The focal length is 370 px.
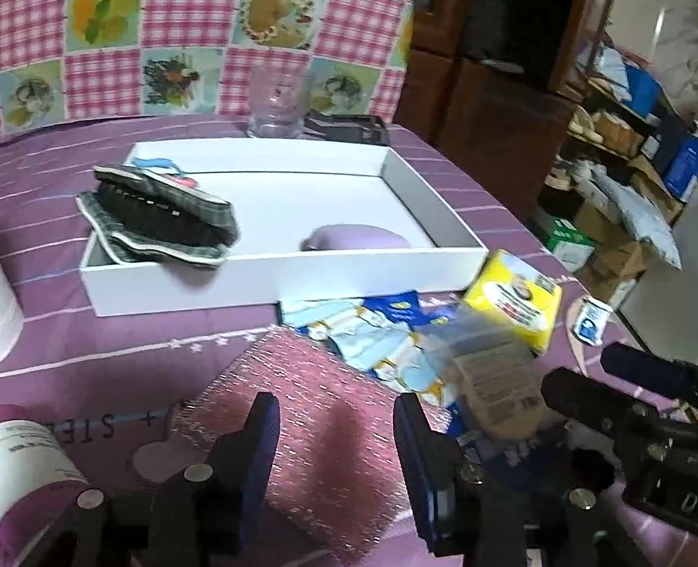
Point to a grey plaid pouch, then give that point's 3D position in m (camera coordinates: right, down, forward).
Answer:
(163, 215), at (-0.099, -0.038, 0.180)

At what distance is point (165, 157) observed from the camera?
0.318 m

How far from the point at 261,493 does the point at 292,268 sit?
0.146m

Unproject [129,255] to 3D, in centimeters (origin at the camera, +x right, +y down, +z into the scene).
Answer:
(-12.1, -1.7, 18.1)

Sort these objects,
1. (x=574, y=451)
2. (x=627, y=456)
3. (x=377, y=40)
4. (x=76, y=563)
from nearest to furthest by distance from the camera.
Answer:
1. (x=76, y=563)
2. (x=627, y=456)
3. (x=574, y=451)
4. (x=377, y=40)

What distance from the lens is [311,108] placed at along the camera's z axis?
538mm

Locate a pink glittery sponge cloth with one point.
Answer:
[321, 434]

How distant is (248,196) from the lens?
1.056 ft

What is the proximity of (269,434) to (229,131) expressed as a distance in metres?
0.457

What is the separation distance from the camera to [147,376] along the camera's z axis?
17.1 cm

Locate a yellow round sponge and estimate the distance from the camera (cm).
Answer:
(494, 385), 19.3 cm

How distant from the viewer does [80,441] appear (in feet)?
0.438

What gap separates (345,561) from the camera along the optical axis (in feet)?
0.375

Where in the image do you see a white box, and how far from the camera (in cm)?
(266,276), 20.9 cm

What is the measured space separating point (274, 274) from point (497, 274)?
168mm

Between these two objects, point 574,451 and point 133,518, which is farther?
point 574,451

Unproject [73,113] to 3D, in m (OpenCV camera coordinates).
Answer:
(-0.411, -0.268, 0.407)

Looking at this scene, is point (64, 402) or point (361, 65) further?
point (361, 65)

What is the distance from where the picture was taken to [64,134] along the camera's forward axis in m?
0.390

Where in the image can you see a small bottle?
(17,476)

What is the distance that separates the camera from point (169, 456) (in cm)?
14.3

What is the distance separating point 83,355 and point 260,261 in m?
0.118
